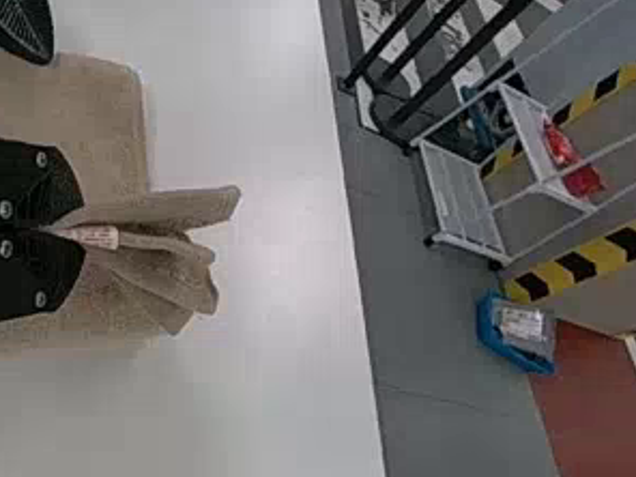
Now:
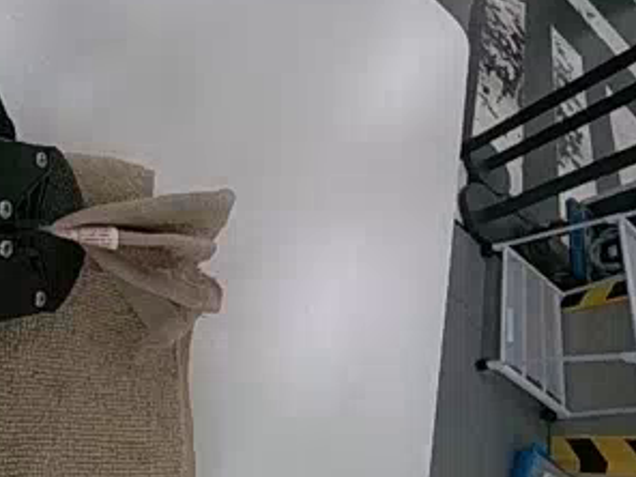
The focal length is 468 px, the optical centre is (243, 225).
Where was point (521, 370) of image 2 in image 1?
[460, 234]
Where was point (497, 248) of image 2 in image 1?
[414, 143]
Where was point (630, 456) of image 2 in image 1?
[561, 272]
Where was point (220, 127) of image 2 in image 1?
[141, 38]
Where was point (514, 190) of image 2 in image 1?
[414, 90]
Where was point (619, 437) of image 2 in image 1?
[550, 260]
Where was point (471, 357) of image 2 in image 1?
[419, 238]
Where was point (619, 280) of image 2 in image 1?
[516, 137]
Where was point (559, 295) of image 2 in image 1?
[477, 168]
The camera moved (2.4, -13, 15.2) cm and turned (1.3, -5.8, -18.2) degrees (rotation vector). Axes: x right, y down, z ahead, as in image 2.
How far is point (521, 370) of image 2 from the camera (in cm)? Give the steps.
Same point in image 1: (460, 234)
Lens distortion: small
Corrected for the turn = (460, 234) rotated by (-1.3, 5.8, 18.2) degrees = (504, 324)
Disparity in y = 324 − 370 = -46 px
Pixels from centre = 324 − 225 = 99 px
Depth = (focal length × move down − pixels from centre × move ahead) ÷ disparity = (468 × (-13) − 99 × 15.2) ÷ (-46) = (-6084 − 1504.8) ÷ (-46) = -7588.8 ÷ (-46) = 165.0 cm
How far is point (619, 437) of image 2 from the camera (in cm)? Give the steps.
Same point in image 1: (550, 260)
Lens distortion: small
Corrected for the turn = (550, 260) rotated by (-1.3, 5.8, 18.2) degrees = (593, 383)
Disparity in y = 383 − 437 = -54 px
Pixels from centre = 383 − 225 = 158 px
Depth = (focal length × move down − pixels from centre × move ahead) ÷ disparity = (468 × (-13) − 158 × 15.2) ÷ (-54) = (-6084 − 2401.6) ÷ (-54) = -8485.6 ÷ (-54) = 157.1 cm
